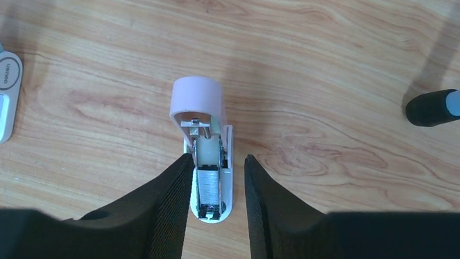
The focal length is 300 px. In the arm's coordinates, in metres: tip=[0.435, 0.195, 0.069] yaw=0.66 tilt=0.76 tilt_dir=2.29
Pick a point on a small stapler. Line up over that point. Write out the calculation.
Small stapler: at (198, 114)
Spot straight below the gripper: (219, 156)
Offset right in the picture ≈ -0.007 m
Offset up in the picture ≈ 0.024 m
Picture right, in the arm's axes = (cos(yaw), sin(yaw)) = (cos(0.66), sin(0.66)) = (0.790, 0.613)
Picture up, in the arm's axes = (-sin(yaw), cos(yaw)) = (-0.613, 0.790)
Move = offset right · picture right + offset up · picture up = -0.007 · (0.790, 0.613) + 0.024 · (-0.613, 0.790) = (-0.020, 0.015) m
Target = tip + move = (0.435, 0.195) + (-0.020, 0.015) = (0.415, 0.210) m
Length of the move = √((-0.020)² + 0.015²) = 0.025 m
Lined up before moving (within 0.02 m)? 0.025 ≥ 0.02, so no
